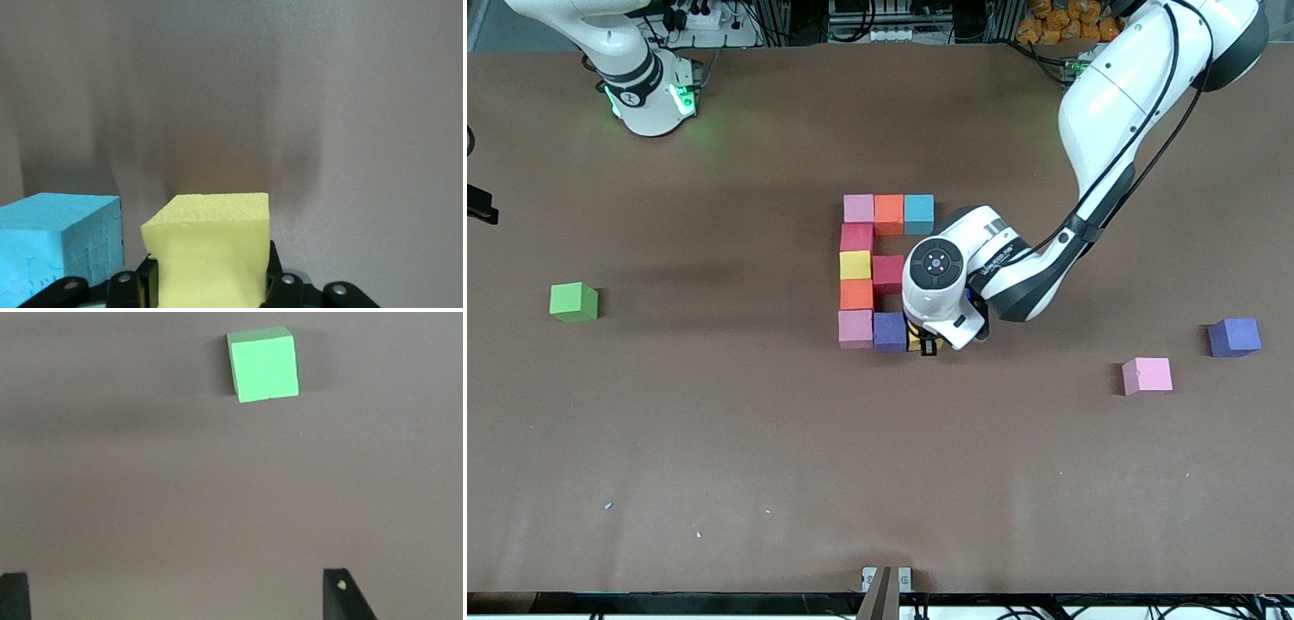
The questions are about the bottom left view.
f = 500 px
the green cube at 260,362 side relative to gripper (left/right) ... Right
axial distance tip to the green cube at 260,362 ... 32cm
